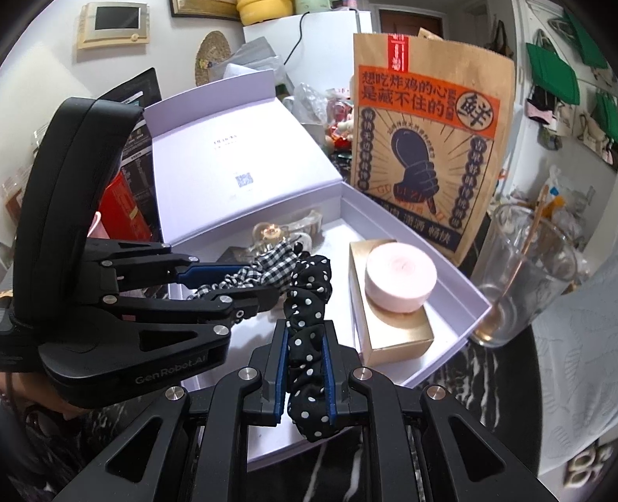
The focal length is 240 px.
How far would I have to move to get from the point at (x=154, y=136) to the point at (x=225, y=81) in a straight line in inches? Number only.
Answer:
5.6
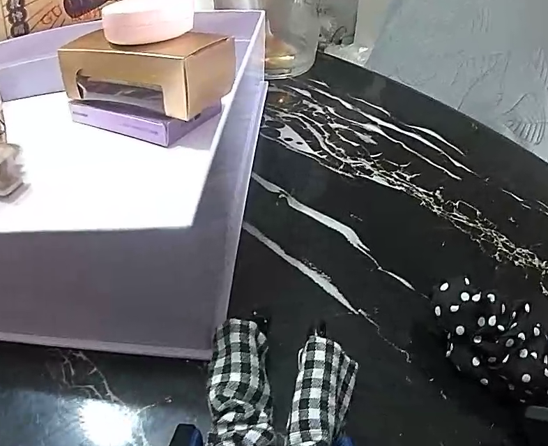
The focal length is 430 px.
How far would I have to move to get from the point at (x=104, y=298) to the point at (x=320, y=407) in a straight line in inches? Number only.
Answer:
2.8
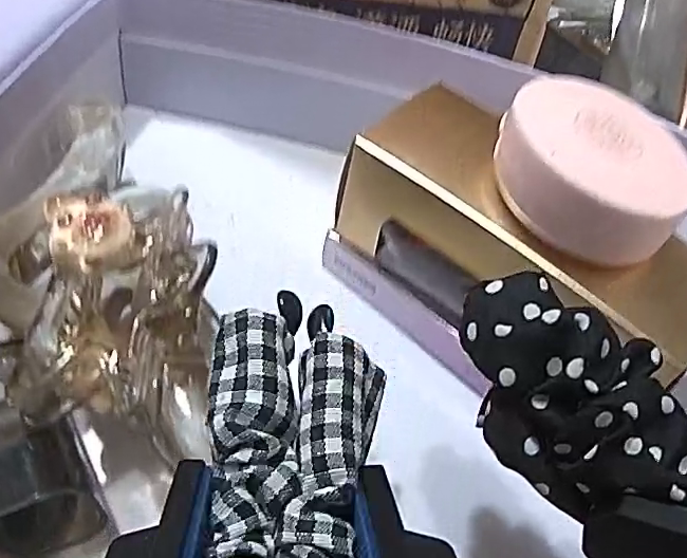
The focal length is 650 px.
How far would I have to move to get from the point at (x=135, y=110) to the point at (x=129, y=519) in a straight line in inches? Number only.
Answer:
6.2
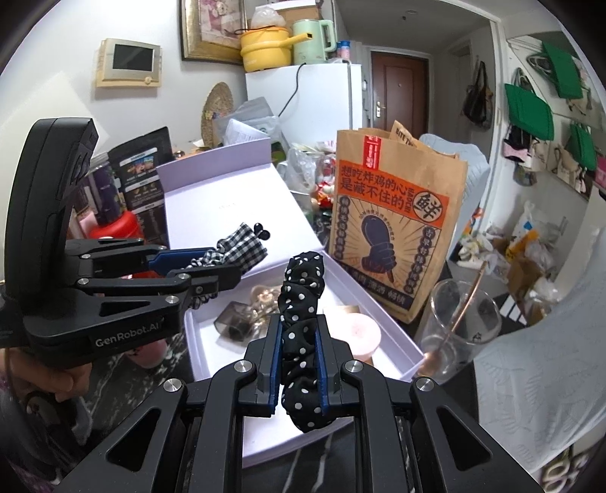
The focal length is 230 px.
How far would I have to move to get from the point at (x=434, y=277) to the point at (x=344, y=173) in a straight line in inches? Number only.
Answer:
6.5
